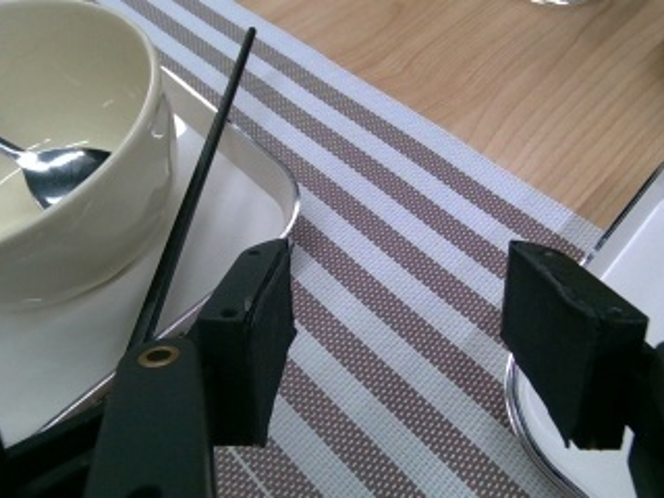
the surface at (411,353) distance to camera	163 millimeters
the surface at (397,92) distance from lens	236 millimeters
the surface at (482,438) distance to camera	146 millimeters
